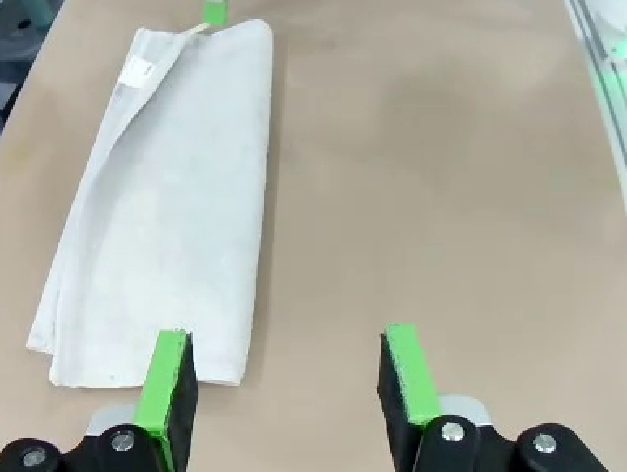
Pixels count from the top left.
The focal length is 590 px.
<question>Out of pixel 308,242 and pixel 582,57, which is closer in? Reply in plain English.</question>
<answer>Pixel 308,242 is nearer.</answer>
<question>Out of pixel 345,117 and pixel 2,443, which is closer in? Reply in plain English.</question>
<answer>Pixel 2,443 is nearer.</answer>
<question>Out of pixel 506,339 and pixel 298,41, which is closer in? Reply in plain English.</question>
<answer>Pixel 506,339 is nearer.</answer>
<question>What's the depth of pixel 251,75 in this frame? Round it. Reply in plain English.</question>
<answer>Roughly 0.55 meters.</answer>
